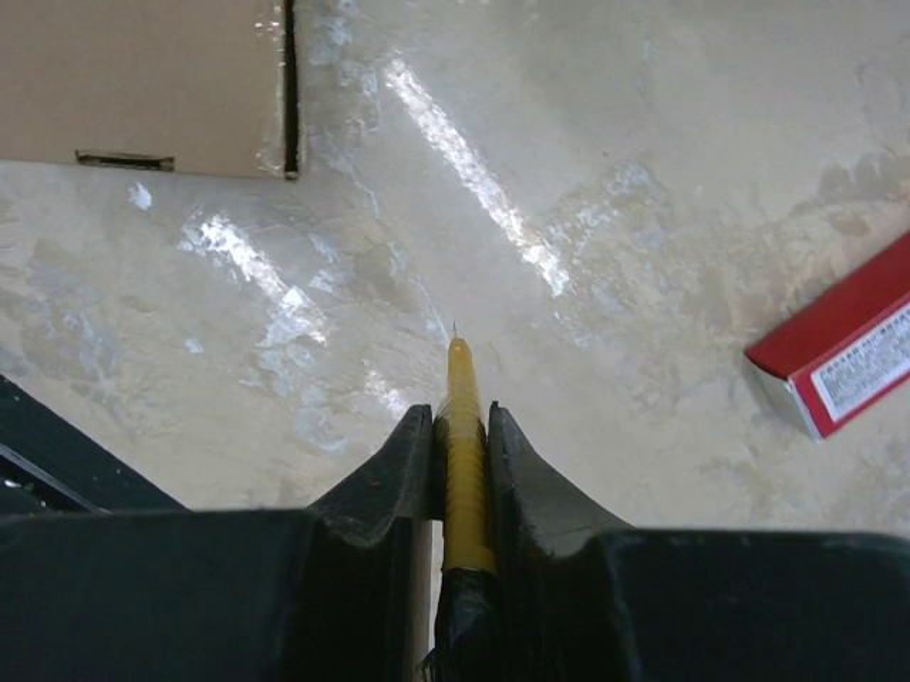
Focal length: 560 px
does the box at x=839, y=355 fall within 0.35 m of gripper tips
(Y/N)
Y

